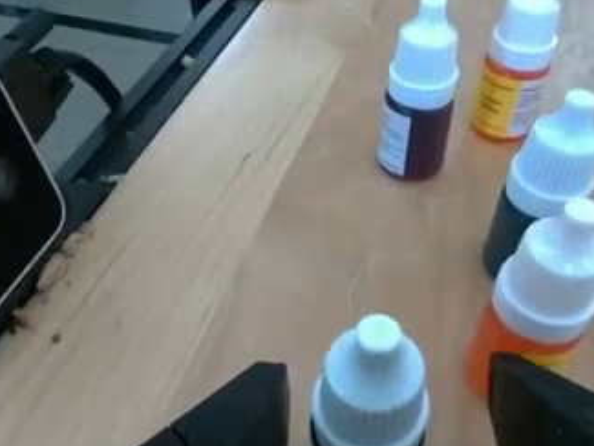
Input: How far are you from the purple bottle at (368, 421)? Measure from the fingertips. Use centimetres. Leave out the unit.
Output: 3.1
